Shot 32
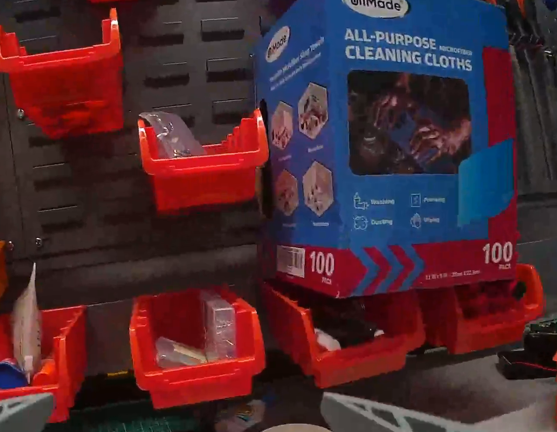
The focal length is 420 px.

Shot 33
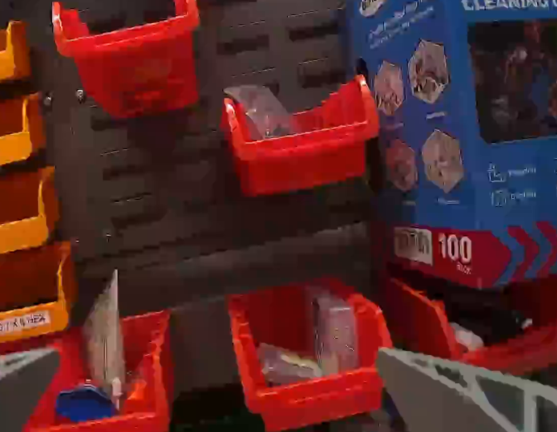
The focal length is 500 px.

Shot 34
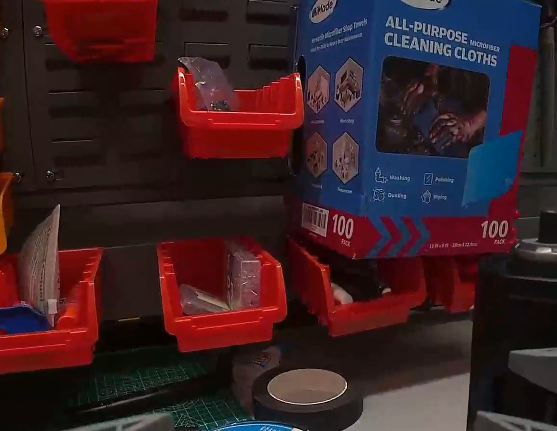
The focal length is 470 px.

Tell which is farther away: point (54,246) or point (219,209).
Point (219,209).
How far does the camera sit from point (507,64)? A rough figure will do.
Roughly 0.41 m.
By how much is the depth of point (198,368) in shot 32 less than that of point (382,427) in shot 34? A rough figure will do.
0.09 m.
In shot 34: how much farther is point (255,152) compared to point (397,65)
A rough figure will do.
Roughly 0.06 m.
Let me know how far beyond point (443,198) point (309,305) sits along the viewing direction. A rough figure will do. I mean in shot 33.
Roughly 0.08 m.
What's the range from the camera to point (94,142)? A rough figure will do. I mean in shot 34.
Roughly 0.52 m.
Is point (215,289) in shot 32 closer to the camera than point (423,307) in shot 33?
No.
